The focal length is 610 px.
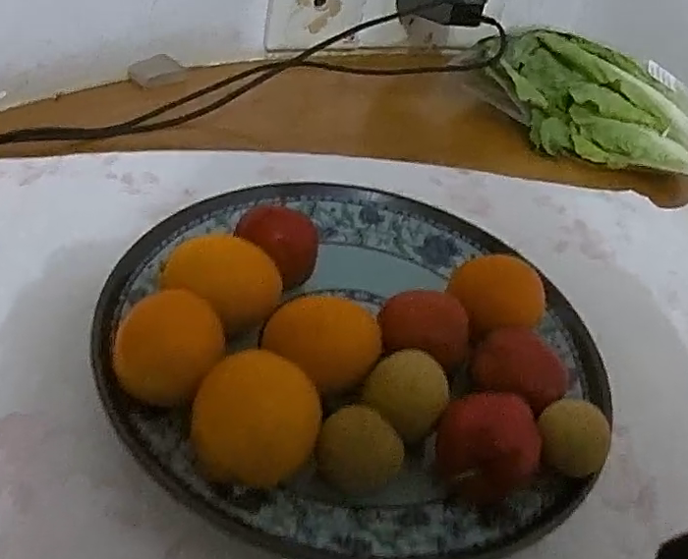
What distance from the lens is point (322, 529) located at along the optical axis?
144 millimetres

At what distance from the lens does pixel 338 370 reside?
16.7 cm

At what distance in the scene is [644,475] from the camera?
19.1 centimetres

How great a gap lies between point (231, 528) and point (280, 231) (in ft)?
0.355

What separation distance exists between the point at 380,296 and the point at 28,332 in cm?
13.2

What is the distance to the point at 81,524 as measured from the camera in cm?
14.2

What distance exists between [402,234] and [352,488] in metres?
0.132

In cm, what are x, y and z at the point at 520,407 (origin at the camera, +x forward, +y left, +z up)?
(15.9, -4.9, -3.4)

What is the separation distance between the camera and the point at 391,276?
24.2cm

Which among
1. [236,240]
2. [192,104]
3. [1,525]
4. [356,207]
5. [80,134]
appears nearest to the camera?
[1,525]

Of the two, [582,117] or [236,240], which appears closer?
[236,240]

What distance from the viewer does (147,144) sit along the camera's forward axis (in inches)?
12.76

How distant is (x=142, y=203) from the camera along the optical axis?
0.896ft

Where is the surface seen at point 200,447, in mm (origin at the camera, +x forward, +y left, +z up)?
(142, 36, -40)

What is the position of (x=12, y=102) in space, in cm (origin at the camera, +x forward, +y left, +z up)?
(35.3, 21.9, 13.3)

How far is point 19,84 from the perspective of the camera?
1.152 ft

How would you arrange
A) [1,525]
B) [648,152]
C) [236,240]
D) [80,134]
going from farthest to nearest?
[648,152]
[80,134]
[236,240]
[1,525]

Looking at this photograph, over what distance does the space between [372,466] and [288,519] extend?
0.026 metres

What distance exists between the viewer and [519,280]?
8.06 inches

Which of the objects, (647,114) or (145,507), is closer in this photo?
(145,507)

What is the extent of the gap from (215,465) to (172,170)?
0.656 feet

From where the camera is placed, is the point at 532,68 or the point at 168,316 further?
the point at 532,68

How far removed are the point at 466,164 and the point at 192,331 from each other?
0.255 m
